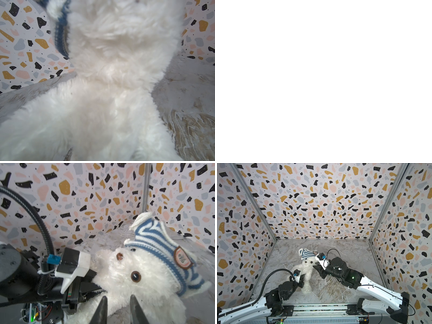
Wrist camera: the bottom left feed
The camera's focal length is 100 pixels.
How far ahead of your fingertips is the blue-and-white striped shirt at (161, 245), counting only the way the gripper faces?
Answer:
0.079 m.
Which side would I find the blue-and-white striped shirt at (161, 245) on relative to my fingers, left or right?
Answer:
Right.
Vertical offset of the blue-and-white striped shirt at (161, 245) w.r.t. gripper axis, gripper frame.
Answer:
0.011 m up.
